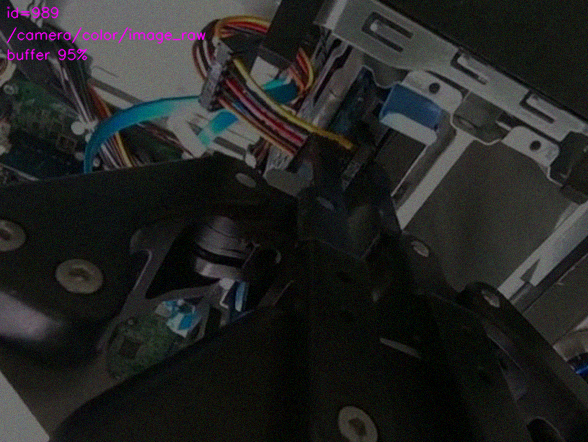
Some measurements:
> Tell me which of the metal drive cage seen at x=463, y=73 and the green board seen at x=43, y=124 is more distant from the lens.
the green board
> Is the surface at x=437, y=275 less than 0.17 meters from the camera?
yes
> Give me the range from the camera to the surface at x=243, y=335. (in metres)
around 0.079 meters
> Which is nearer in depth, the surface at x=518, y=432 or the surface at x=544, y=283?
the surface at x=518, y=432
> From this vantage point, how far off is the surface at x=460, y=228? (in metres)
around 0.249 meters
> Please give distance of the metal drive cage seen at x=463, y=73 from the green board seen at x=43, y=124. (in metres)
around 0.266 meters
